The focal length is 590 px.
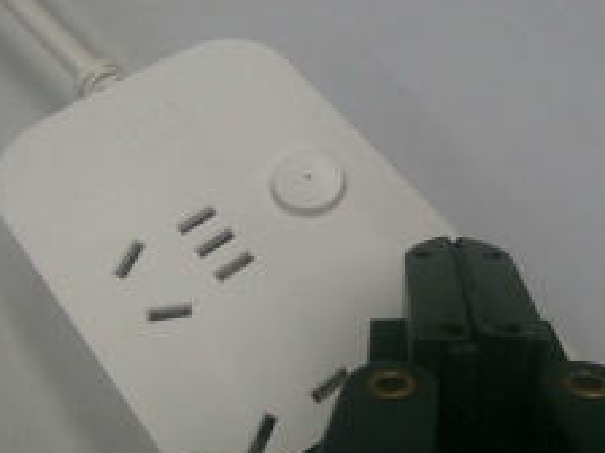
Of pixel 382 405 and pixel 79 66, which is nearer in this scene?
pixel 382 405

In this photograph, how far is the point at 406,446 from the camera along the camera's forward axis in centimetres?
5.8

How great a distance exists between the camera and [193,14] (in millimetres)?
188

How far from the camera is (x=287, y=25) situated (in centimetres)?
18.5

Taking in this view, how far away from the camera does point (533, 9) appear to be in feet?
0.616

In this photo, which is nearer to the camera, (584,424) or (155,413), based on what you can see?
(584,424)

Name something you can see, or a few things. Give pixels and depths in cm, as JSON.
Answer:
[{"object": "round button", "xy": [306, 182], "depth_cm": 11.9}]

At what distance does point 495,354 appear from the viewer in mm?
70

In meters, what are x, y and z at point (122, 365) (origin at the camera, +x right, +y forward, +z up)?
(-0.030, 0.104, -0.024)

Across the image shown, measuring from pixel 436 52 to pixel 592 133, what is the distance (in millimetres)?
53

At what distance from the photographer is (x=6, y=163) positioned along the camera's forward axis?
12.5 cm

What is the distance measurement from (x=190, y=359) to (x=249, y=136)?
0.048m

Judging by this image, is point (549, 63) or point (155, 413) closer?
point (155, 413)

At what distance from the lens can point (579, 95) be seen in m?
0.171

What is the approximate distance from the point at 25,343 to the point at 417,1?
0.490ft

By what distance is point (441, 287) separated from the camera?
84 millimetres

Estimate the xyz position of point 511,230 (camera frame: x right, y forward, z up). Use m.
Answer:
(0.055, 0.149, -0.001)

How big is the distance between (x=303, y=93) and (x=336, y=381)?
0.212 feet
